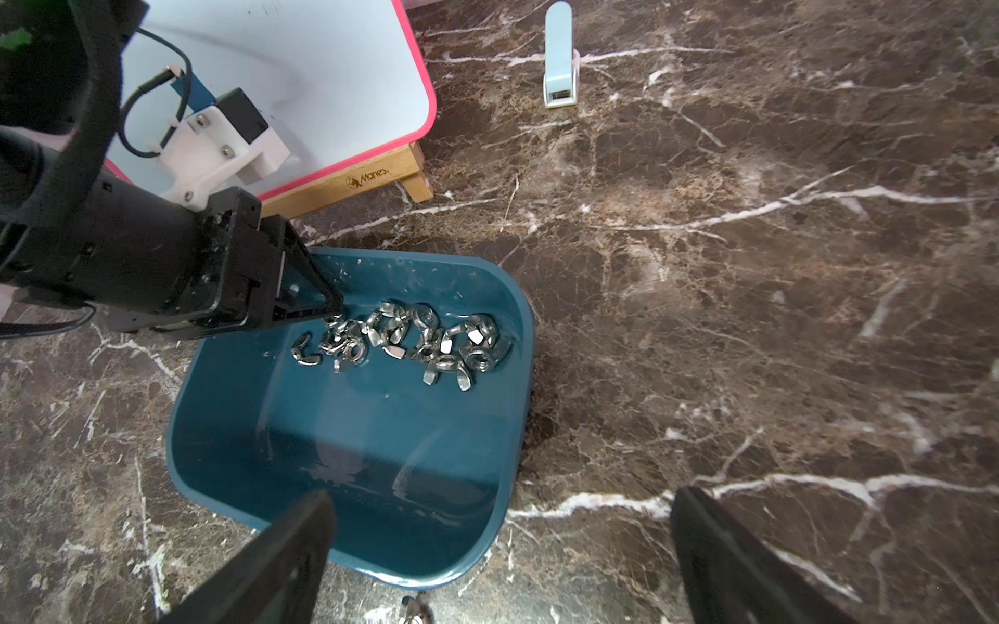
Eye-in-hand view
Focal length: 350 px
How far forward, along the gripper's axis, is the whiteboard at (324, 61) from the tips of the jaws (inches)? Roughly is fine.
9 in
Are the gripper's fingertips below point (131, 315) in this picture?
yes
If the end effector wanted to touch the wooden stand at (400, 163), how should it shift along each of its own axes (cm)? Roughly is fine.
left 8 cm / up 6 cm / forward 23 cm
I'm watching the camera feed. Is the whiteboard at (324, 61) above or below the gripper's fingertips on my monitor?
above
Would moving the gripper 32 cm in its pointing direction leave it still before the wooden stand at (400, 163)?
no
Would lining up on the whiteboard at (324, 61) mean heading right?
no
